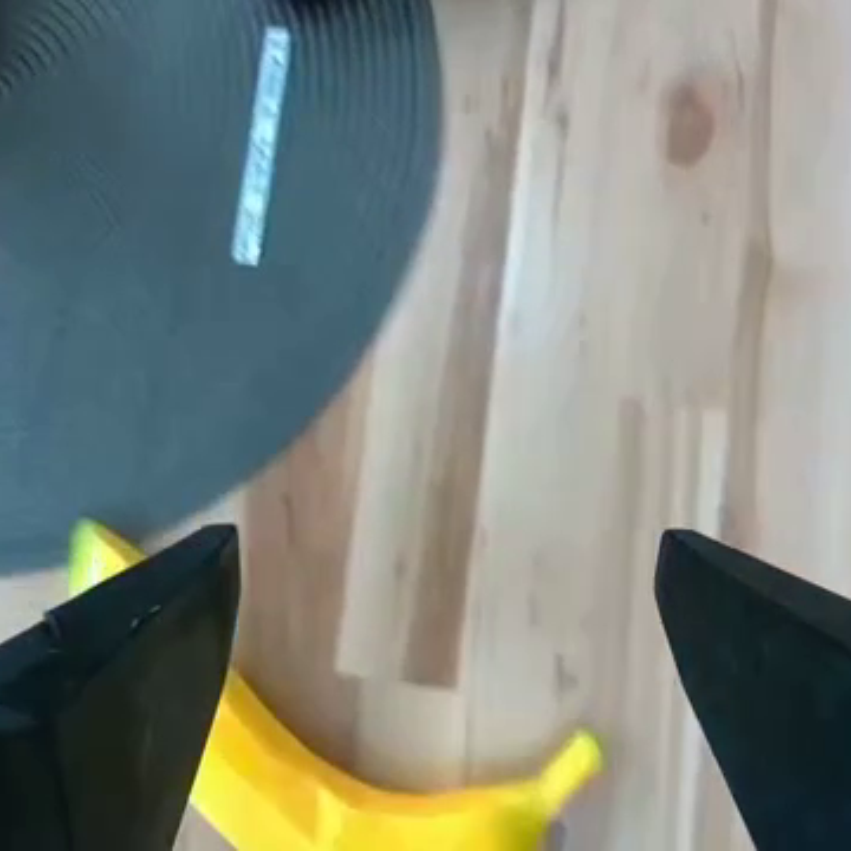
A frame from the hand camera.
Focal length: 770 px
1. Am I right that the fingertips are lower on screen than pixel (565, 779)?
No.
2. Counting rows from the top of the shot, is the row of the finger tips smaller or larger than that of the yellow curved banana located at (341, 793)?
The row number is smaller for the finger tips.
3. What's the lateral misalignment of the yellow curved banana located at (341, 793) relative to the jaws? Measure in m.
Lining my fingers up with the yellow curved banana located at (341, 793) takes a sideways move of 0.028 m to the left.
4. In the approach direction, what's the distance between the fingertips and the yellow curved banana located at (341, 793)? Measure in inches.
In the pointing direction, the distance still to close between the jaws and the yellow curved banana located at (341, 793) is 3.8 in.
